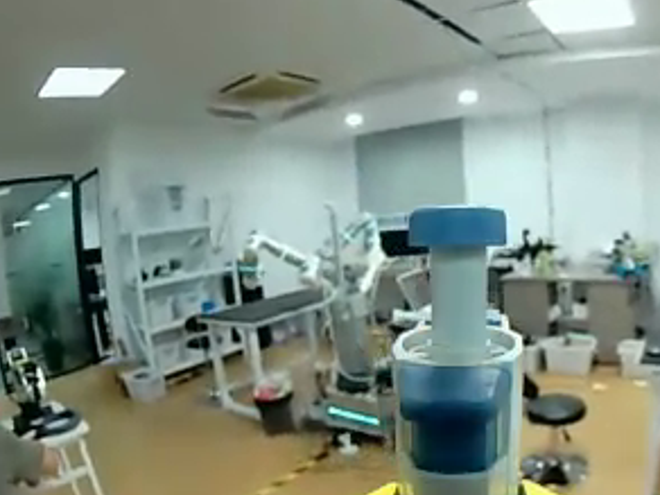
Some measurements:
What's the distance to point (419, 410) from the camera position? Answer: 0.08 m or so.
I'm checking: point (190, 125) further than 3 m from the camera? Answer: Yes
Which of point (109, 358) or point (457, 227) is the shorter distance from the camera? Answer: Point (457, 227) is in front.
